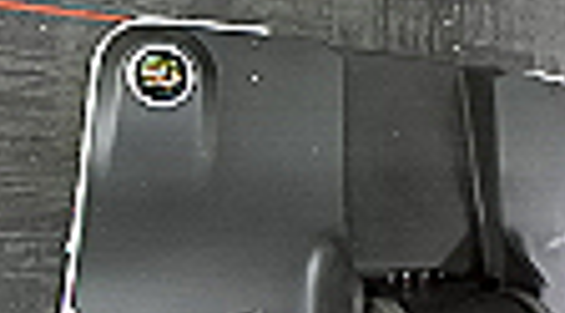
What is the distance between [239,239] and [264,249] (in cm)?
2.5

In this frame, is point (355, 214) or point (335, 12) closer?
point (355, 214)

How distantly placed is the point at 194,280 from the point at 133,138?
0.13 m

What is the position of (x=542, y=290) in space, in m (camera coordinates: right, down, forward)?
(0.294, 0.151, 0.493)

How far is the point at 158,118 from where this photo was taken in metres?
0.40

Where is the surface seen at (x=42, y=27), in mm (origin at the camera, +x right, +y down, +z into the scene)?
(-317, -172, 621)

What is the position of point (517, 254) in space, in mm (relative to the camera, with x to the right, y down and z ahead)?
(264, 111, 492)

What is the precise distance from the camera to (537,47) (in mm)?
865

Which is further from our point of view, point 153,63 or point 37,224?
point 37,224

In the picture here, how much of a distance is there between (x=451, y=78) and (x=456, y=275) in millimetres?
232

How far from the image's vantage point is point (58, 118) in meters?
0.63

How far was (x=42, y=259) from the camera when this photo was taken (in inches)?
24.58

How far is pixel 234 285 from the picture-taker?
40.0cm

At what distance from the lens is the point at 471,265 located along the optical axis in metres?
0.51

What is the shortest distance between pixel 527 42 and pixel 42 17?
83.9cm

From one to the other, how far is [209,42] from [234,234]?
17.4 centimetres

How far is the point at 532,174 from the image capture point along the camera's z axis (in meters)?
0.51

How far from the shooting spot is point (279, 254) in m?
0.41

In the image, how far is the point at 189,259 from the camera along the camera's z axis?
39.2 cm

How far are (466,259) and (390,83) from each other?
22.0 cm
